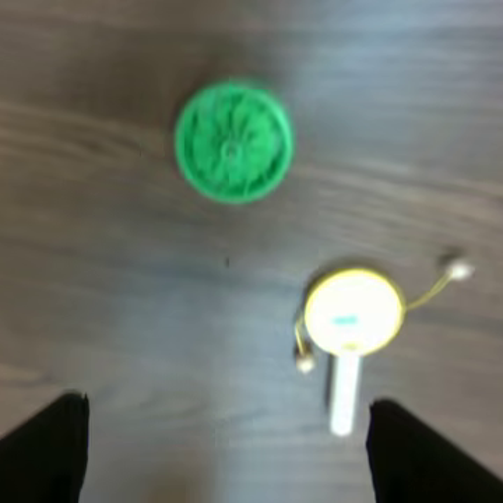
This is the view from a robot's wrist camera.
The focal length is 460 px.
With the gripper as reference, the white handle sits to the right.
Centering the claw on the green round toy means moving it 0.2 centimeters right and 3.7 centimeters up.
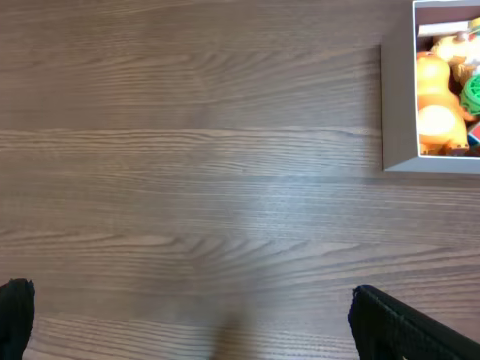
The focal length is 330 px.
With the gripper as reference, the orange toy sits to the right.
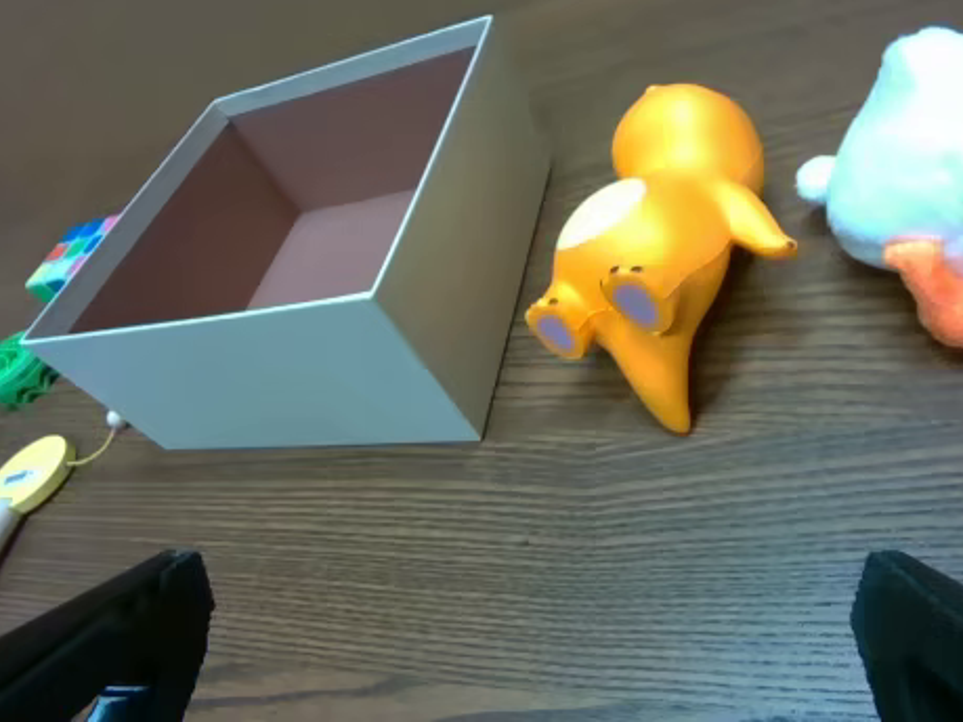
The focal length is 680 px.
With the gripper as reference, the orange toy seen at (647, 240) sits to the right.
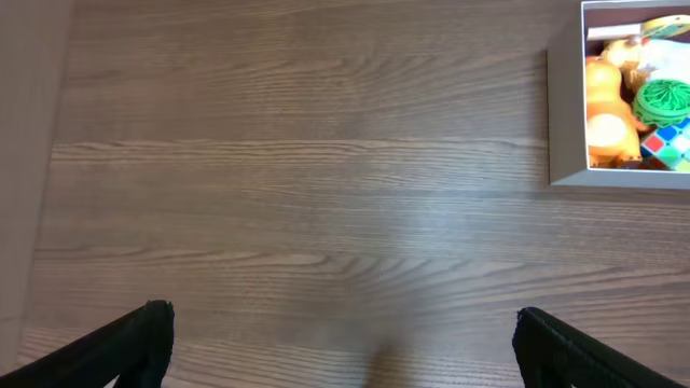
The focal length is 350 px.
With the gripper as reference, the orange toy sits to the right.
